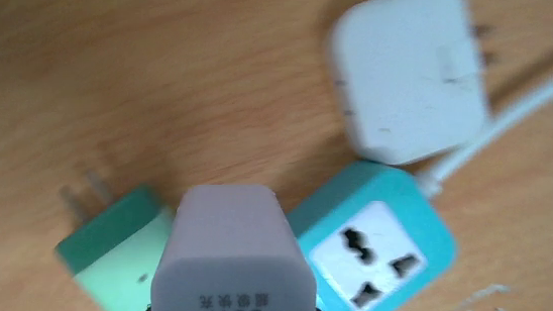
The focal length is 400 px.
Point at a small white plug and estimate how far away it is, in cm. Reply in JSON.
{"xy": [405, 54], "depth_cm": 15.1}
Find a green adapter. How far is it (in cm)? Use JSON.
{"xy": [111, 253], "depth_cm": 14.4}
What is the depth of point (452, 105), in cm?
15.6
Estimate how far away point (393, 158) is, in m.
0.157
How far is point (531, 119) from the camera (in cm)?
17.7
